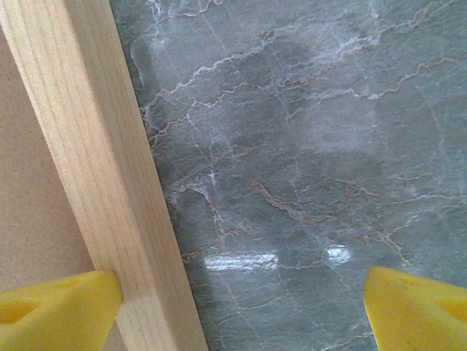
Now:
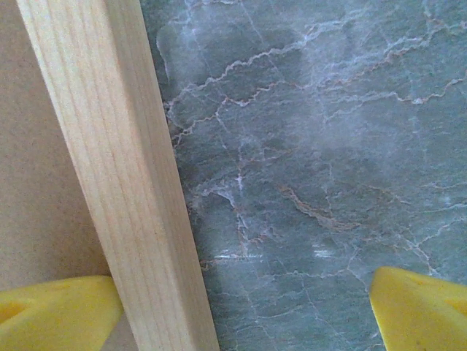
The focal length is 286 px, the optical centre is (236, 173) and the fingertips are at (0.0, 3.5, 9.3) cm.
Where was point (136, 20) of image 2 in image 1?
[109, 35]
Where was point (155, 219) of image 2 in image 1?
[127, 209]
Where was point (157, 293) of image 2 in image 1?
[133, 279]
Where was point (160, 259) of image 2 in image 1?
[133, 246]
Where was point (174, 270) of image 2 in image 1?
[146, 256]
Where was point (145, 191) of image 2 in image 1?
[116, 185]
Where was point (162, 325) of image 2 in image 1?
[140, 309]
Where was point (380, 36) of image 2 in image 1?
[332, 37]
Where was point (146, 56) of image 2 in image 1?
[119, 66]
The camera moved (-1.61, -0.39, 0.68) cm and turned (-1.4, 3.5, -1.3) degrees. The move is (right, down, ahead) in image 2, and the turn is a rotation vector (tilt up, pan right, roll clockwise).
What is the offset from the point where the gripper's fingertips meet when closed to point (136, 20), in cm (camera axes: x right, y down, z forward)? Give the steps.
In image 1: (109, 35)
Lens distortion: small
With the camera's turn undone = (109, 35) rotated by (1.4, -3.5, 1.3) degrees = (89, 19)
Disparity in x = 89 - 136 = -47 px
Pixels from centre = 89 - 236 = -147 px
Depth = (focal length * move right - pixels from centre * move ahead) / disparity = (286 * (-1.61) - (-147) * 0.68) / (-47) = (-460.46 - (-99.96)) / (-47) = -360.5 / (-47) = 7.7 cm
Right of the camera = (x - centre x) * depth / focal length = (136 - 236) * 7.7 / 286 = -2.7 cm
Down from the camera = (y - centre y) * depth / focal length = (20 - 173) * 7.7 / 286 = -4.1 cm
Offset = (right, down, depth) - fingertips = (-2.7, -4.1, 7.7) - (0.0, 3.5, 9.3) = (-2.7, -7.6, -1.6) cm
Between the fingers? no
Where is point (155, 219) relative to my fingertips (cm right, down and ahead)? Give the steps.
In image 1: (127, 209)
Lens distortion: small
With the camera's turn undone = (127, 209) rotated by (1.4, -3.5, 1.3) degrees = (106, 200)
Disparity in x = 106 - 155 = -49 px
Pixels from centre = 106 - 236 = -130 px
Depth = (focal length * move right - pixels from centre * move ahead) / disparity = (286 * (-1.61) - (-130) * 0.68) / (-49) = (-460.46 - (-88.4)) / (-49) = -372.06 / (-49) = 7.6 cm
Right of the camera = (x - centre x) * depth / focal length = (155 - 236) * 7.6 / 286 = -2.2 cm
Down from the camera = (y - centre y) * depth / focal length = (219 - 173) * 7.6 / 286 = 1.2 cm
Offset = (right, down, depth) - fingertips = (-2.2, 1.2, 7.6) - (0.0, 3.5, 9.3) = (-2.2, -2.3, -1.7) cm
Between the fingers? no
